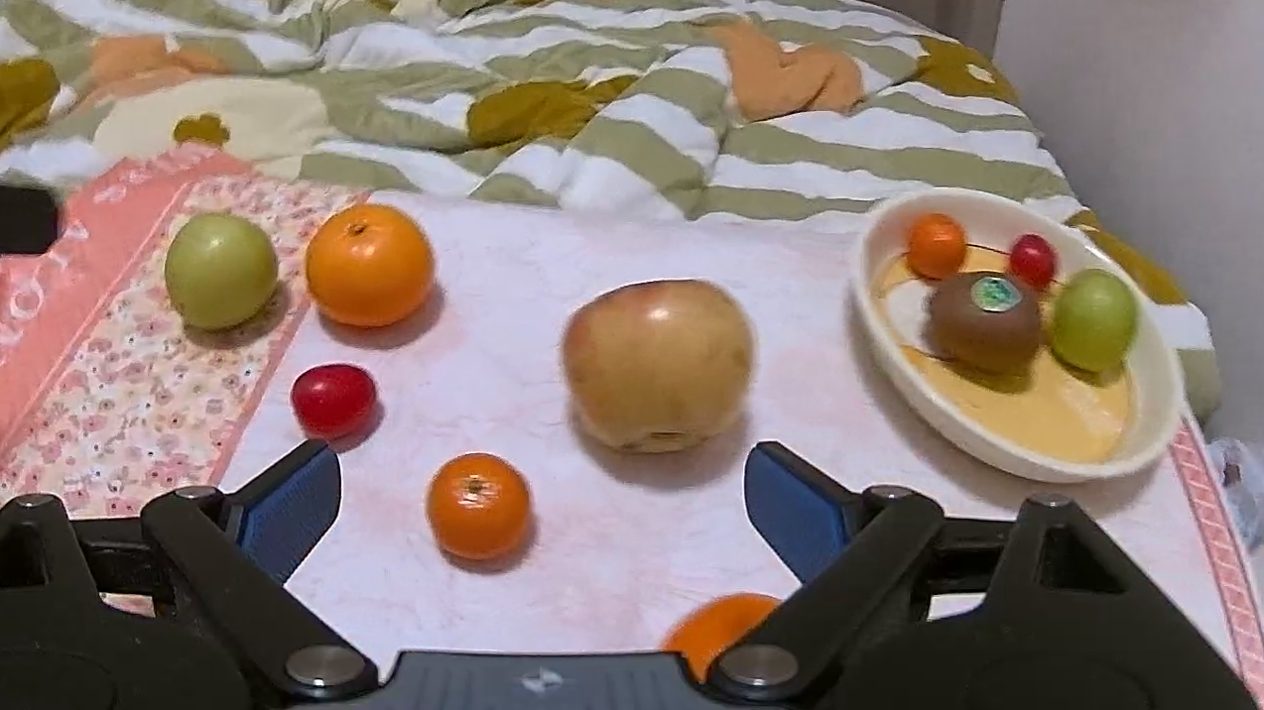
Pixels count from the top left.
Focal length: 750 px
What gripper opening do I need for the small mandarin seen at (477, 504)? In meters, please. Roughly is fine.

0.04 meters, roughly.

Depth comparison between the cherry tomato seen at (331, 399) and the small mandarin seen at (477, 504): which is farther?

Farther: the cherry tomato

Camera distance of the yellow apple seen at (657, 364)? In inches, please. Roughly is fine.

The camera is 10 inches from the yellow apple seen at (657, 364).

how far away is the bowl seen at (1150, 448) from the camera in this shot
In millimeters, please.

Approximately 243 millimeters.

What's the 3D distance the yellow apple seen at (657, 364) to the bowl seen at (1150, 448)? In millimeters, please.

It comes to 241 millimeters.

